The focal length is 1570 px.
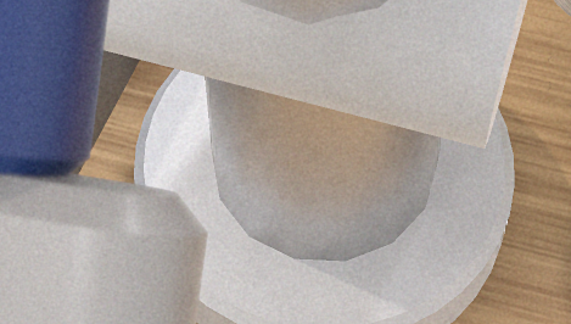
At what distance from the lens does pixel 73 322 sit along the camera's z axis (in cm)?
21.9

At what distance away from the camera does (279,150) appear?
0.501 meters

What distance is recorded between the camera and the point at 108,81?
2.036ft

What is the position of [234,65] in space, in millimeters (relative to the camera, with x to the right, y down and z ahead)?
(-14, -27, 438)

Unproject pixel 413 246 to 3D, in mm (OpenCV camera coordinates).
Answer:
(47, 31, 571)

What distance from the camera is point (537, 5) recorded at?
2.171 ft

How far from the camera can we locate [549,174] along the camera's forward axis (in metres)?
0.624

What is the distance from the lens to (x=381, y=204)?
1.765 feet

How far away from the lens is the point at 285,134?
0.490 meters

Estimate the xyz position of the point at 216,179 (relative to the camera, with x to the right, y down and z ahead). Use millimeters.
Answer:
(-26, 7, 584)

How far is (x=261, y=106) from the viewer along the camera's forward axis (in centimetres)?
48.3

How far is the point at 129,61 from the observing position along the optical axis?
637 mm
